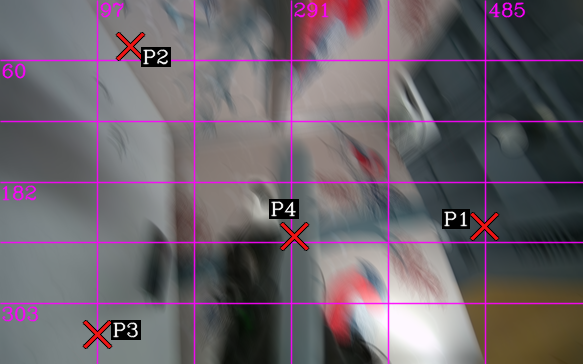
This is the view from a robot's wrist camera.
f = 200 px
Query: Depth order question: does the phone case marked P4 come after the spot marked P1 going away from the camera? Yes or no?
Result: No.
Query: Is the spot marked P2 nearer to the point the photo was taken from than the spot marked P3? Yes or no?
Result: No.
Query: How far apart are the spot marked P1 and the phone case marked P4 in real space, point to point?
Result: I get 2.494 m.
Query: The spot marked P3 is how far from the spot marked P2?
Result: Just about 0.559 m.
